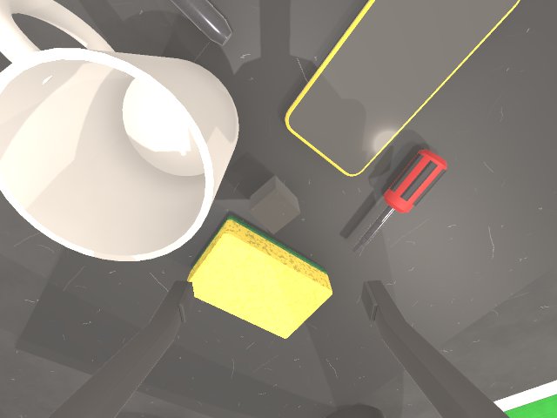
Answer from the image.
The depth at the screwdriver at pixel (407, 190) is 19.6cm.
Comparing how far the sponge at pixel (258, 279) and the phone at pixel (387, 74) are from the camera, the nearer is the phone.
The distance of the spot at (86, 37) from the spot at (337, 387) is about 39.5cm.
A straight line from the sponge at pixel (258, 279) to the block at pixel (273, 205) would be 6.3cm long.
Between the spot at (337, 387) and the block at pixel (273, 205), the one that comes first in depth is the block at pixel (273, 205).
The distance separating the mug at pixel (109, 139) and the phone at pixel (387, 74) is roughly 17.6cm.
Of the mug at pixel (109, 139) and the spot at (493, 344), the one farther from the camera is the spot at (493, 344).
The 3D distance between the screwdriver at pixel (407, 190) and the spot at (454, 77) comes to 7.9cm.
